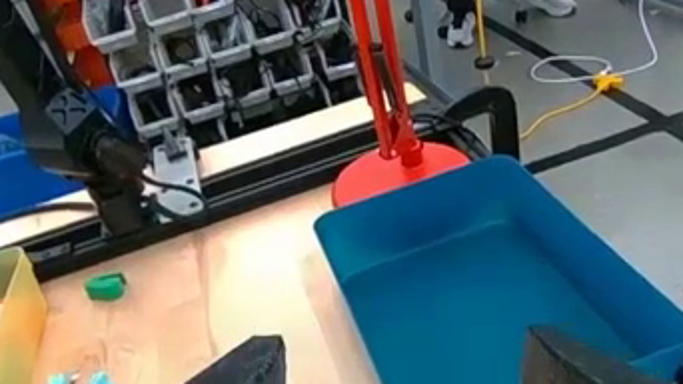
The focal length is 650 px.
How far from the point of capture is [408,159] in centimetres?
65.5

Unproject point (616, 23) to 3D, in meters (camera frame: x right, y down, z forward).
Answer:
(1.279, -0.780, 3.073)

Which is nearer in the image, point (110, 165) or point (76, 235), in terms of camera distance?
point (110, 165)

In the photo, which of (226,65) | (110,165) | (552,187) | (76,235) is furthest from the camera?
(226,65)

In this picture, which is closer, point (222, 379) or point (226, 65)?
point (222, 379)

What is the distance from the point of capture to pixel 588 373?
0.084 metres

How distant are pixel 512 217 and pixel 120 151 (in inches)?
15.30

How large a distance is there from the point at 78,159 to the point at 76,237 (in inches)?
5.44

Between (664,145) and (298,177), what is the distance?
1.801 metres

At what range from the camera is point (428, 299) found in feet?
1.785

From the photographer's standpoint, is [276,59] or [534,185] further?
[276,59]

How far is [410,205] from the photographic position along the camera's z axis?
57.9cm

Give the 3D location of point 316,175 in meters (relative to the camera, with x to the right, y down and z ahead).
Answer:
(-0.028, -0.018, 0.731)

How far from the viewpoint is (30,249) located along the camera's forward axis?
722mm

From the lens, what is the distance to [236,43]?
2427 millimetres

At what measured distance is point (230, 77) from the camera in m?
2.464

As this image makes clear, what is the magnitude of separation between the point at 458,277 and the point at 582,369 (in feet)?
1.583

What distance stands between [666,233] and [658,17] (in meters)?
1.641

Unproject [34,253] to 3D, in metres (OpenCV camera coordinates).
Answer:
(-0.342, 0.069, 0.718)

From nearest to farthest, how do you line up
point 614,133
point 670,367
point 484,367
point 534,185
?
point 670,367
point 484,367
point 534,185
point 614,133

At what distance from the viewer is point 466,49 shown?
10.310ft

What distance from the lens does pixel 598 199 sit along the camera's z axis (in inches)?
77.64

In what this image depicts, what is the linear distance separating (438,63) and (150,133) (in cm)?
126.2
